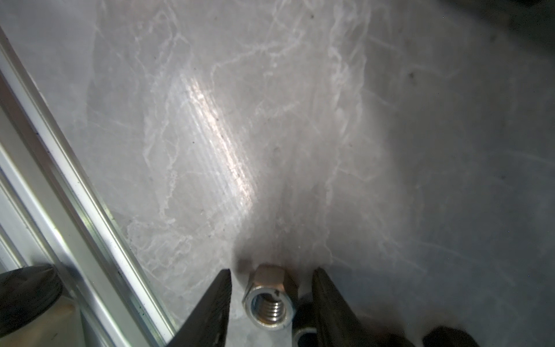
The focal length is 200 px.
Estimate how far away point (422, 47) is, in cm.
7.1
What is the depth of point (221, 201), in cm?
9.7
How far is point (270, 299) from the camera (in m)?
0.095
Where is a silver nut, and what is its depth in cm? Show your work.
Position in the image: (270, 293)
Edges: (245, 290), (295, 304)
Apparent size = sqrt((295 - 245)^2 + (304 - 290)^2) = 52 px
Real size: about 2.4 cm
Distance = focal length * real size / apparent size = 200 * 2.4 / 52 = 9.2 cm
